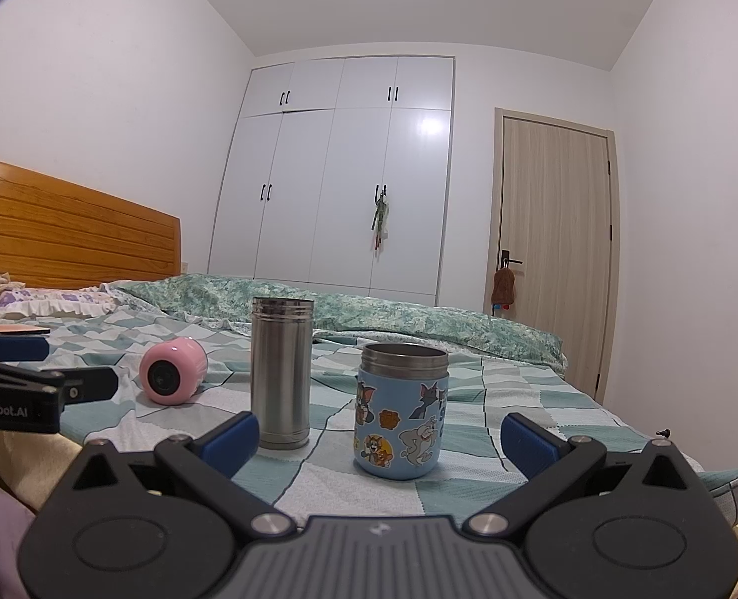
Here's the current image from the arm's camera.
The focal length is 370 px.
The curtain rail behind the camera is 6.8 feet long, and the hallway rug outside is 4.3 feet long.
Operator: Along the viewing direction, how far away is the tall steel cup @ (282, 370)?
Robot: 0.34 m from the camera.
Operator: What depth would a depth sensor at the camera report for the spot at (548, 84)?
Robot: Roughly 2.23 m from the viewpoint.
Operator: How far into the scene is the blue cartoon cup @ (400, 411), counting from the camera?
Robot: I'd say 0.29 m.
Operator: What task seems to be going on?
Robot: A gripper with open jaws seems to be about to pick up one of the containers standing on the bed.
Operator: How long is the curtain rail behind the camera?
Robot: 6.8 feet
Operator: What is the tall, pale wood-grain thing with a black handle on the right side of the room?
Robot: A door
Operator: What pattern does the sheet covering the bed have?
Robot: It has a checked pattern of white, green and grey blocks.
